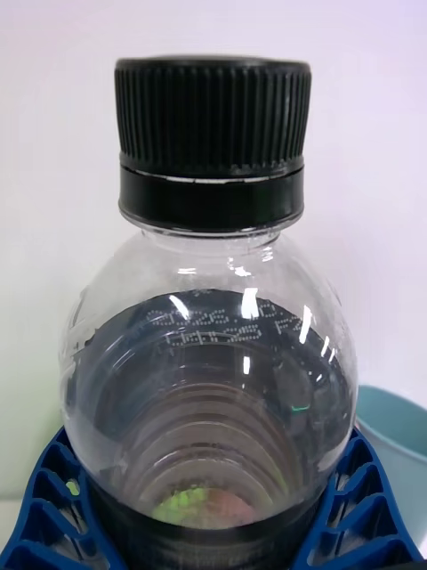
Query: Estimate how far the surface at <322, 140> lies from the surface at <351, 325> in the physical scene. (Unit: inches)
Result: I get 10.6 inches.
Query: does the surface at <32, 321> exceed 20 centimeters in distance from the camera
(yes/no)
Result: yes
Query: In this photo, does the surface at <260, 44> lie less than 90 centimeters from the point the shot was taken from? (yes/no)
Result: yes
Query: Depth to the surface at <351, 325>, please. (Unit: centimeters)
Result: About 52.6 centimeters from the camera.
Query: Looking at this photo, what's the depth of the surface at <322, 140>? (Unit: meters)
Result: Close to 0.423 meters.
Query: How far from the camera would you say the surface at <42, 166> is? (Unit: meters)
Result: Around 0.346 meters.
